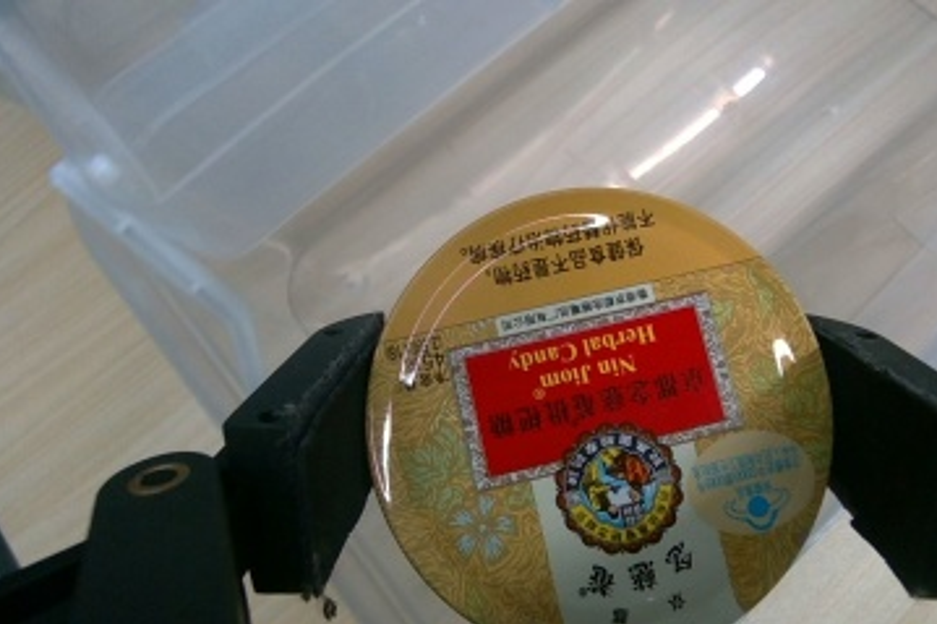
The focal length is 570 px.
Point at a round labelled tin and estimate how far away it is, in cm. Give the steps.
Pixel: (599, 411)
Edge pixels: (369, 405), (828, 405)
Apparent span = 828 - 369 = 459 px
Actual span ≈ 6.6 cm
Depth = focal length · actual span / apparent span = 570 · 6.6 / 459 = 8.2 cm
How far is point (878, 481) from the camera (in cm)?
7.9
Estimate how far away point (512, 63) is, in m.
0.260
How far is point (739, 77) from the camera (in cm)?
25.5
